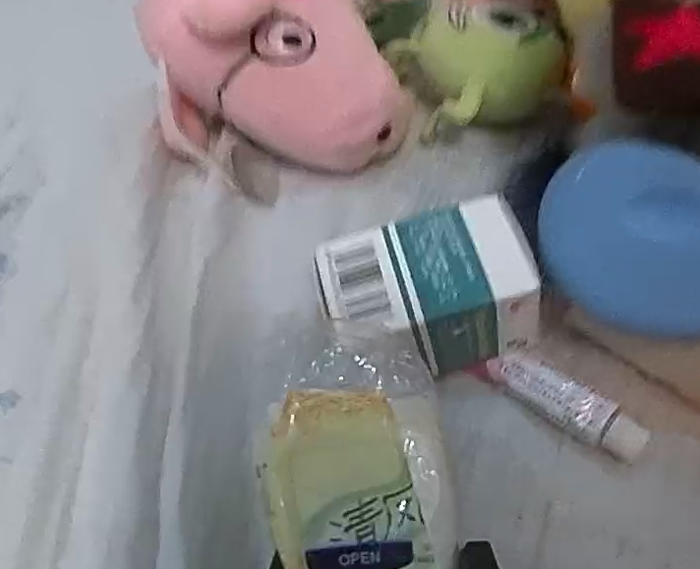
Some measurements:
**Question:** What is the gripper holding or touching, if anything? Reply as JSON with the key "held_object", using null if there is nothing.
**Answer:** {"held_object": "pale yellow-green pack in clear plastic with an OPEN label"}

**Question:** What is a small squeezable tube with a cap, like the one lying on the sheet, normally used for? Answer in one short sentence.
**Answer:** It is used to store and squeeze out a cream, ointment or paste.

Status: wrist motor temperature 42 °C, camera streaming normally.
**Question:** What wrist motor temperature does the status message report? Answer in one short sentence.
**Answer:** The wrist motor temperature is 42 °C.

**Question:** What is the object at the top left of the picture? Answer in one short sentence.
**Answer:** It is a pink plush toy.

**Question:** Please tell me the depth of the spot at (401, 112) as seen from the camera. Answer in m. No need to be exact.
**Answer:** 0.24

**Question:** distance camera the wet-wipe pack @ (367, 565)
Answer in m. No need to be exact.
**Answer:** 0.10

